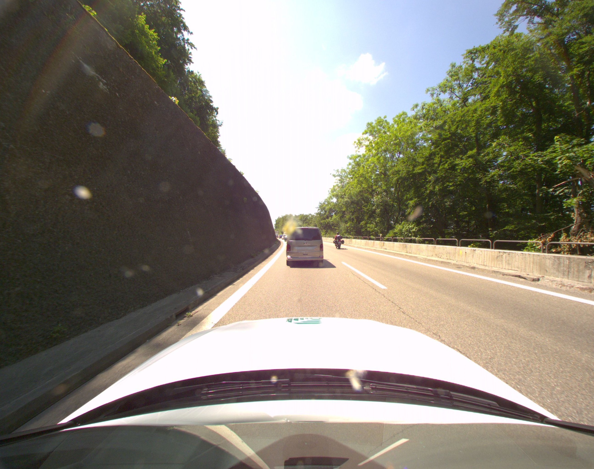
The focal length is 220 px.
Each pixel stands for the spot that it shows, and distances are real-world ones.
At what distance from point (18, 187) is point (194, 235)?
14.3 ft

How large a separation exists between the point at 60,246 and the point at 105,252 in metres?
0.67

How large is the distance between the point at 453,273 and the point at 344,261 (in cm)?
533

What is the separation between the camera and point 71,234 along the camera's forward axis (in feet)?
11.2

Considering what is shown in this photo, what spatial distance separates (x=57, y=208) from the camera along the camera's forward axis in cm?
329

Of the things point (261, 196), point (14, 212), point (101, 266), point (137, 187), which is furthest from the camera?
point (261, 196)

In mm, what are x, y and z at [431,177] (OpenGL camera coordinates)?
(10230, 4340, -17442)

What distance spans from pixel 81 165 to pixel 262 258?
10.4 meters

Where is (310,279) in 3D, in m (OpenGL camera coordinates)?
(0.34, -1.57, -7.71)

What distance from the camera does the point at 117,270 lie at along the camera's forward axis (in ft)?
13.1

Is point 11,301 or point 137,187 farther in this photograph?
point 137,187

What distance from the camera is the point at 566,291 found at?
567 cm

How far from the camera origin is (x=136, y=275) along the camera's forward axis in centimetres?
441

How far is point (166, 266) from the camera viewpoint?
17.5 ft

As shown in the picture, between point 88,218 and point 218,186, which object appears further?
point 218,186

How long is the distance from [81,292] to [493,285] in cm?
939

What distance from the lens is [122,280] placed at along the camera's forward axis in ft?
13.3

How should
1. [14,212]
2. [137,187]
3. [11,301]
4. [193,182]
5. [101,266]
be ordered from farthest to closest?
1. [193,182]
2. [137,187]
3. [101,266]
4. [14,212]
5. [11,301]

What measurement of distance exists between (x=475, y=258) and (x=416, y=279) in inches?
193

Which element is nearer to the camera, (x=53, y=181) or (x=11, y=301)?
(x=11, y=301)

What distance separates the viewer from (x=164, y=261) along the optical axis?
5314 mm

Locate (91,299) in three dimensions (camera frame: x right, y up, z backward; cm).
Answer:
(-317, -98, -336)

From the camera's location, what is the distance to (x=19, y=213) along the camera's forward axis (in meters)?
2.84
